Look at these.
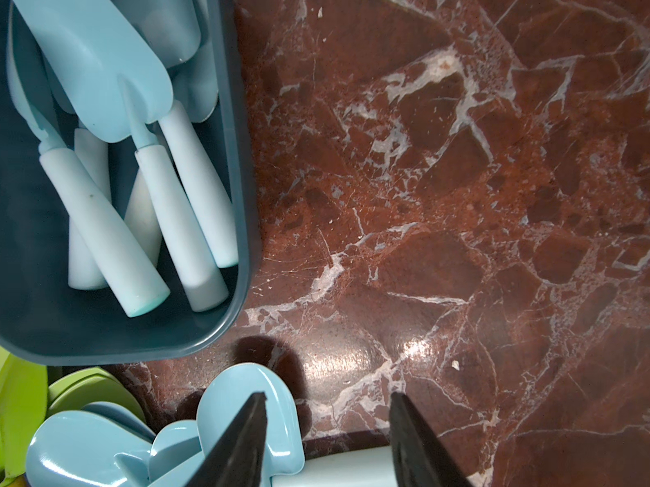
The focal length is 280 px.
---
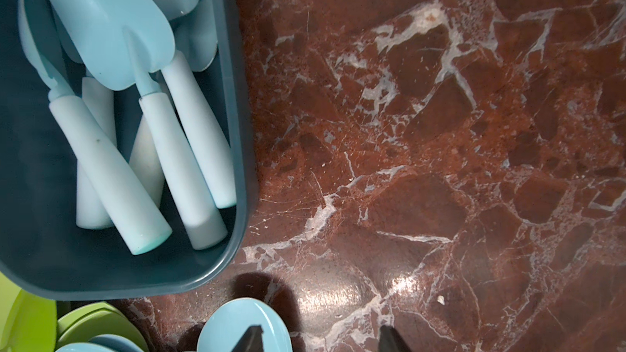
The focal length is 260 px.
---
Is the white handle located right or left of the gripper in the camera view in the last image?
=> left
